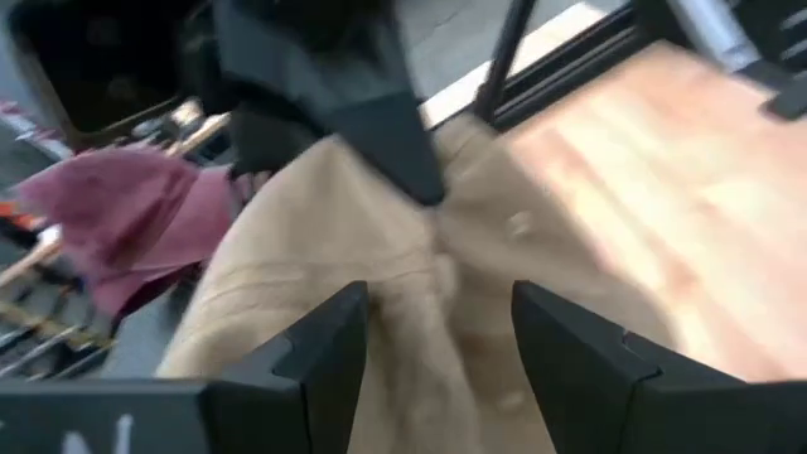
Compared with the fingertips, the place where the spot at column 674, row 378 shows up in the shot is lower.
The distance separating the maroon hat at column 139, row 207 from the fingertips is 373 millimetres.
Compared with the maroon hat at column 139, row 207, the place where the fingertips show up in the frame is lower.
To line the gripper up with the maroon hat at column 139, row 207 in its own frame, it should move 260 millimetres to the left and 53 millimetres down.
